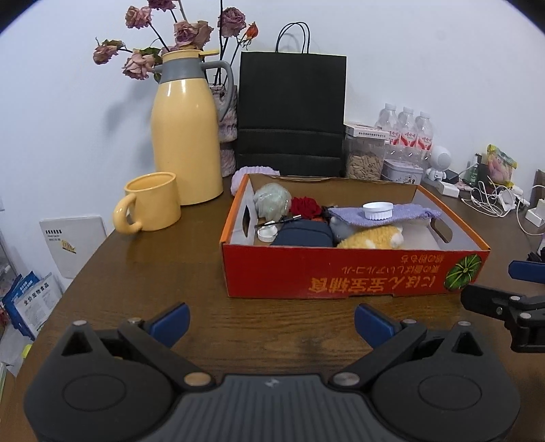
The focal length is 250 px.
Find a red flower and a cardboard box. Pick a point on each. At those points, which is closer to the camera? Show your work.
Red flower: at (307, 207), depth: about 40.0 cm
Cardboard box: at (258, 269), depth: about 24.4 cm
Compare the depths: 24.4 < 40.0
Closer to the camera: cardboard box
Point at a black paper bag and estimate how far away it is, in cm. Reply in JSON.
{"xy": [290, 108], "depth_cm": 53.1}
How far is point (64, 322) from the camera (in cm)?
21.7
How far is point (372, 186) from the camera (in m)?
0.42
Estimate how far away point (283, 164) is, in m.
0.60
